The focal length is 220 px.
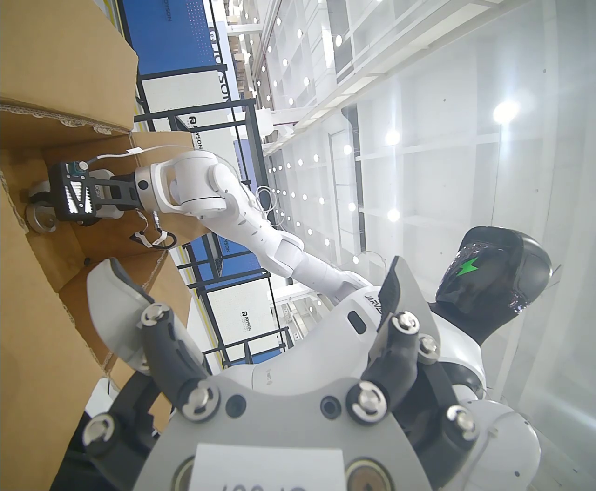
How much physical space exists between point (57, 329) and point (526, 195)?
3.492 m

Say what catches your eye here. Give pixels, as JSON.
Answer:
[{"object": "box wall", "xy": [55, 55]}, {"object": "ring", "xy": [40, 219]}]

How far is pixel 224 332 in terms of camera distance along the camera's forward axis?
3716 millimetres

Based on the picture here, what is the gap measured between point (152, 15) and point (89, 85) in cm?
337.8

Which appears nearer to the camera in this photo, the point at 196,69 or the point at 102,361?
the point at 102,361

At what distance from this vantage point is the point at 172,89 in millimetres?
2561

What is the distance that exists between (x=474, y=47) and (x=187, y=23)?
325.3cm

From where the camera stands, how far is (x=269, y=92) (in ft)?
21.002

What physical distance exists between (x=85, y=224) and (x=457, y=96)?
3.827 metres

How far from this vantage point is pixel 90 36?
0.203 m

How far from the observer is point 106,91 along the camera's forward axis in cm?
26.2

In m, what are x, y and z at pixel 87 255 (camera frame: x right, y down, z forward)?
(-0.385, 0.012, 0.418)

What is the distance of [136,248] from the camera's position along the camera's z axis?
1.444ft

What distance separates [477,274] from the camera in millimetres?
457

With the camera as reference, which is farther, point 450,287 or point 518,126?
point 518,126

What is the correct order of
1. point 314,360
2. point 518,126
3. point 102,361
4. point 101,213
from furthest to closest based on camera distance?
point 518,126, point 314,360, point 101,213, point 102,361

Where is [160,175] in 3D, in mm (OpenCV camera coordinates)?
(-192, -114, 339)

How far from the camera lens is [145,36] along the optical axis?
7.477 ft
